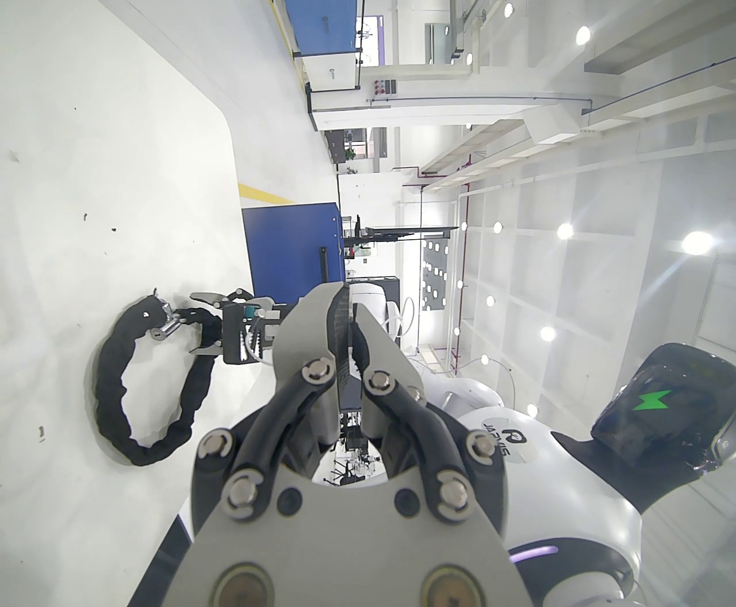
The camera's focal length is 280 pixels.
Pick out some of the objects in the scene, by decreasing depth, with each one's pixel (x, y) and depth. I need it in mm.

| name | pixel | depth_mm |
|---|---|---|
| blue and white cabinet | [325, 30] | 3539 |
| blue cabinet | [320, 27] | 3475 |
| blue cabinet | [291, 248] | 870 |
| black chain lock | [116, 353] | 256 |

